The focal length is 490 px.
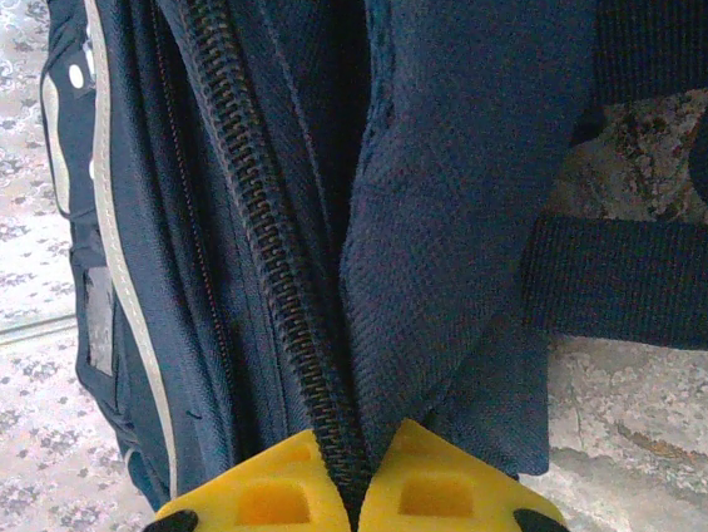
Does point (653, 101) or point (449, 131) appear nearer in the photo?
point (449, 131)

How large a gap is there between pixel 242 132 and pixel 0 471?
81.5 centimetres

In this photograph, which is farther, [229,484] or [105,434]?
[105,434]

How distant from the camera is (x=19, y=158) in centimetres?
49.2

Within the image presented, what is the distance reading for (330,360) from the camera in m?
0.078

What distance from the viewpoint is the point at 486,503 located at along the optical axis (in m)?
0.064

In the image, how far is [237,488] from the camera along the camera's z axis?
6.9 cm

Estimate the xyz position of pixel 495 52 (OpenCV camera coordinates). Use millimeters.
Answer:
(22, -33, 77)

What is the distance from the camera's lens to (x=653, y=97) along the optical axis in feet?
0.314

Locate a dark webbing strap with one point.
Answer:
[633,282]

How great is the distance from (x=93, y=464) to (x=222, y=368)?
28.79 inches

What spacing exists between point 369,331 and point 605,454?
88 millimetres

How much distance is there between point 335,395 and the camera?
0.078 metres

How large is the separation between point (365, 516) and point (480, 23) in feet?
0.237

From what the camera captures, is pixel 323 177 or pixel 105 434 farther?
pixel 105 434

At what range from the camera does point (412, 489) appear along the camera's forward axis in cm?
7.1

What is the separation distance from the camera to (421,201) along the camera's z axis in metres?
0.078

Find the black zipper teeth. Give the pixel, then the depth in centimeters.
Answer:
(266, 244), 7.7 centimeters

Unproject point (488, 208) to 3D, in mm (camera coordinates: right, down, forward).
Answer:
(23, -10, 84)
